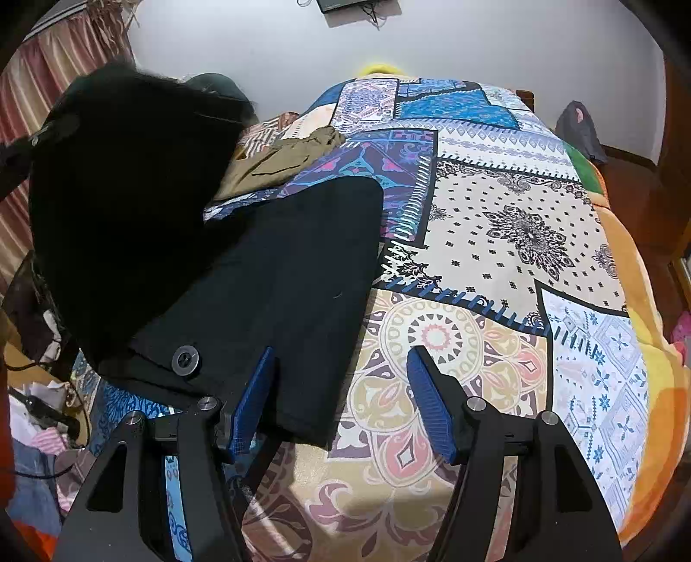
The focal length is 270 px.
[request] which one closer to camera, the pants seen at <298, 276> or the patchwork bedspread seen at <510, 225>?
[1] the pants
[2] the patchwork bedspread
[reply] [1] the pants
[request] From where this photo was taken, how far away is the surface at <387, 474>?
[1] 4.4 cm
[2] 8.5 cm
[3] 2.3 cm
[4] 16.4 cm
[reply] [2] 8.5 cm
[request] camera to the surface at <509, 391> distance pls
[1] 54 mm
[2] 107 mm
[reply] [2] 107 mm
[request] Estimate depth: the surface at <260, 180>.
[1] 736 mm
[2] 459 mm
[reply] [2] 459 mm
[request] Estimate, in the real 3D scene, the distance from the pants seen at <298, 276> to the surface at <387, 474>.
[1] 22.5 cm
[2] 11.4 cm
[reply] [2] 11.4 cm
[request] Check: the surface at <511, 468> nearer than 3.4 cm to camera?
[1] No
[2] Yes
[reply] [1] No
